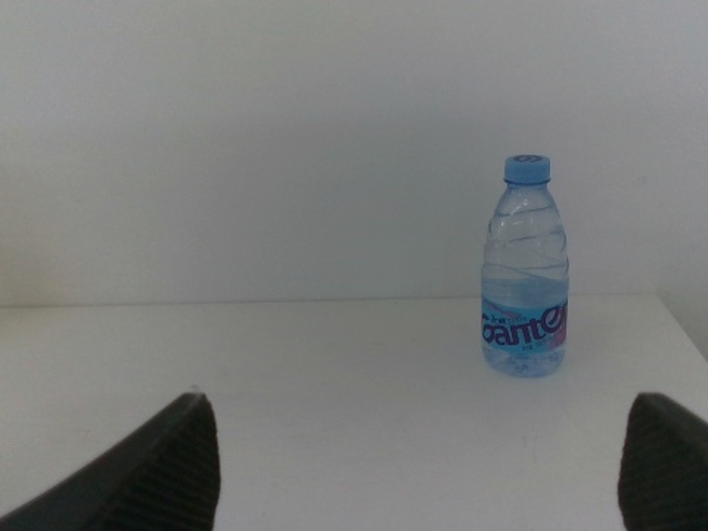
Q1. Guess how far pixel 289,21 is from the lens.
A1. 0.561 meters

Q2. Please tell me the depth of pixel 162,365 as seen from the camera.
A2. 0.558 meters

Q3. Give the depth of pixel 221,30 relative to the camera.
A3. 0.570 meters

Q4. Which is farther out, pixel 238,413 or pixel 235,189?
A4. pixel 235,189

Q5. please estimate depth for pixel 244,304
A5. 0.661 meters

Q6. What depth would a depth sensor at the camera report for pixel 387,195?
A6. 0.613 meters

